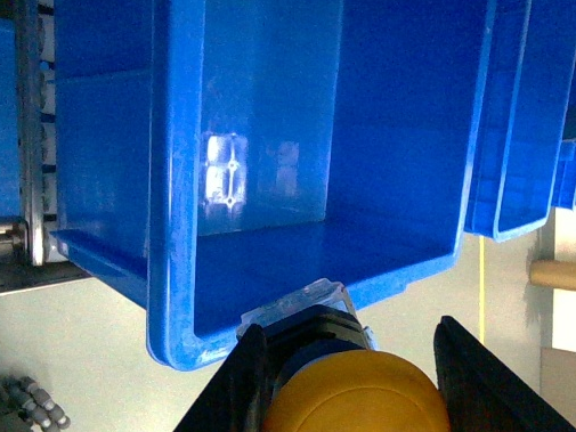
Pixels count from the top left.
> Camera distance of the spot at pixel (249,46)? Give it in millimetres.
roughly 450 mm
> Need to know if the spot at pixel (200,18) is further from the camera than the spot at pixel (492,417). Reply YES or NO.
YES
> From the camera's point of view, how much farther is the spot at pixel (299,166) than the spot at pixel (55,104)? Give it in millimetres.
roughly 166 mm
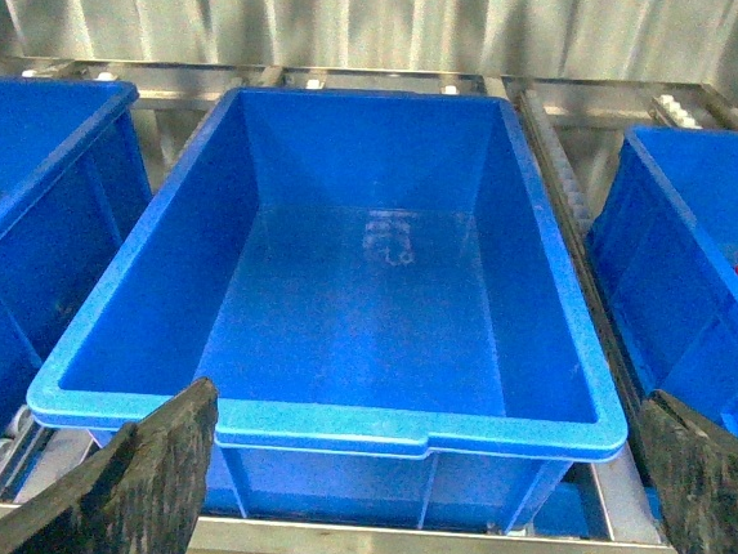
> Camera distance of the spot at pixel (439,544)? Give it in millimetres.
roughly 373 mm
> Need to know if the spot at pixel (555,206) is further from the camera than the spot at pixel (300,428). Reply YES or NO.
YES
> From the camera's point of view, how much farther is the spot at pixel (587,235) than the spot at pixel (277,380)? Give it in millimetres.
roughly 152 mm
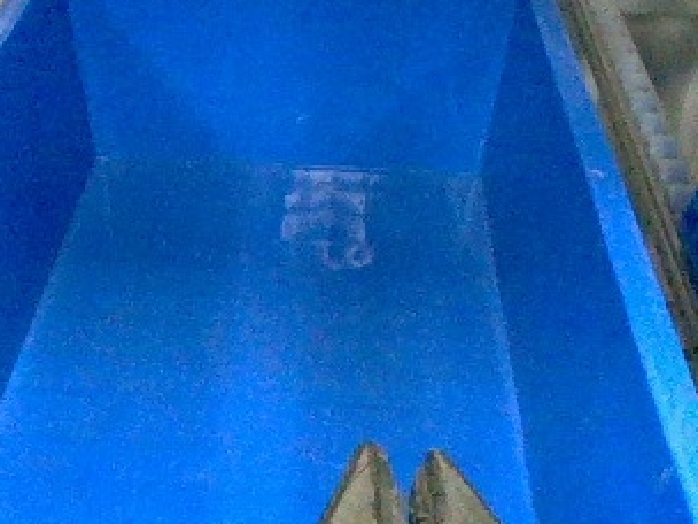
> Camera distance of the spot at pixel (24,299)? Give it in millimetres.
roughly 581 mm
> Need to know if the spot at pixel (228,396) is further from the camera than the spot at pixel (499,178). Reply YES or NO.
NO
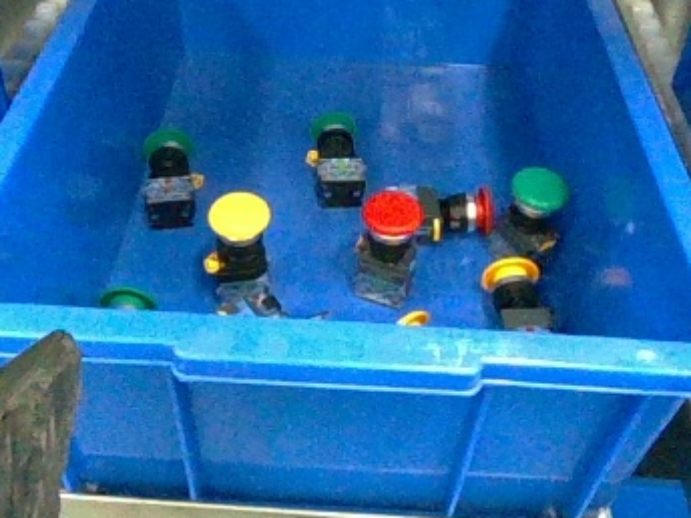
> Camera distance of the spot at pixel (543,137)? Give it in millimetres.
roughly 614 mm
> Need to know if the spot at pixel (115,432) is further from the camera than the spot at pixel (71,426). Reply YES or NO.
YES
